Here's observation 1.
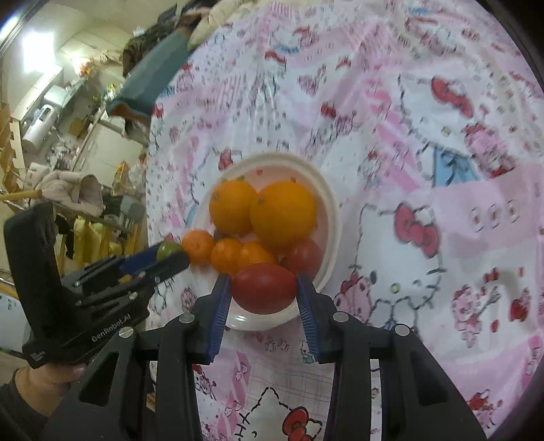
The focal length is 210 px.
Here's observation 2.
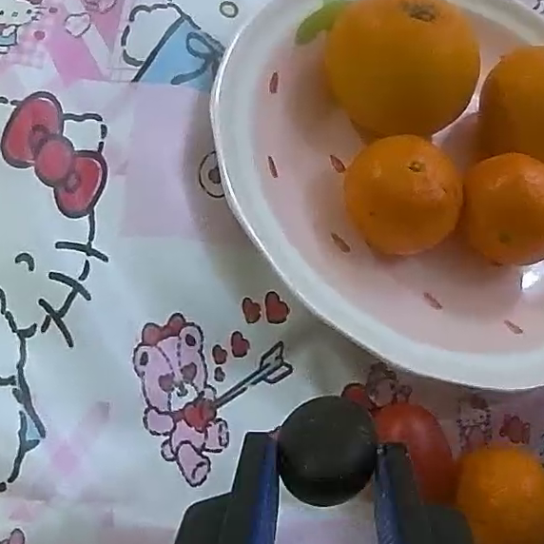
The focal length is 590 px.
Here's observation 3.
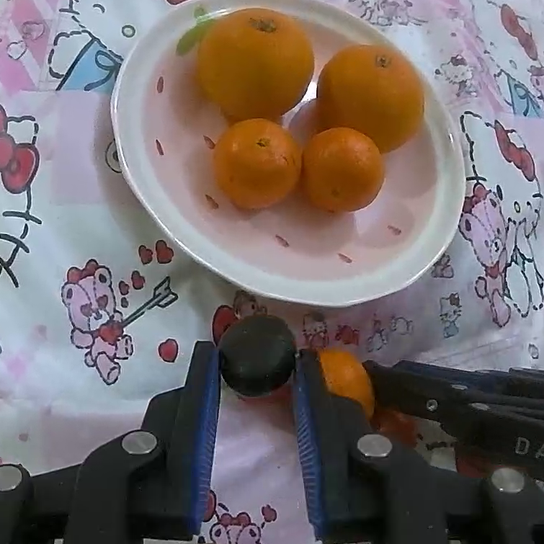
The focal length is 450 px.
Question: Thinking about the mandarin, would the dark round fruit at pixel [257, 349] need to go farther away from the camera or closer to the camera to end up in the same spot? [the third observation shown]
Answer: farther

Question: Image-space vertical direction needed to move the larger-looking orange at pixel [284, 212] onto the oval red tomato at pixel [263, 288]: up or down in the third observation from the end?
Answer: down

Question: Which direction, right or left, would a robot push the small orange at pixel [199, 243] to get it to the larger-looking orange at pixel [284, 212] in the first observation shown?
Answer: right

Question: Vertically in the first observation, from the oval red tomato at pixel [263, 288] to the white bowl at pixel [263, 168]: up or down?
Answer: up

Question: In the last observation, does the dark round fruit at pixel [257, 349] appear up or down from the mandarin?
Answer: down

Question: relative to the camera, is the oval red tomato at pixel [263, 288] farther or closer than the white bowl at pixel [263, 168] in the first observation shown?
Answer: closer

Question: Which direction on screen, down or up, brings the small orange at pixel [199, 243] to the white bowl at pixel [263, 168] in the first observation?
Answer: up

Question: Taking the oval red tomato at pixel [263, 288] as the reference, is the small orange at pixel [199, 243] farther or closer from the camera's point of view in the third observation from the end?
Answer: farther

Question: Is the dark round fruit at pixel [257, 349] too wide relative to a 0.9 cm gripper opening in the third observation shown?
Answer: yes

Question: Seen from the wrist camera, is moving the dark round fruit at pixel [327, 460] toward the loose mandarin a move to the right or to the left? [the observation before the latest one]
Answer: right

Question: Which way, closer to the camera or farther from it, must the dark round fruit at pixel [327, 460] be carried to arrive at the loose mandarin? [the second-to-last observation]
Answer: farther

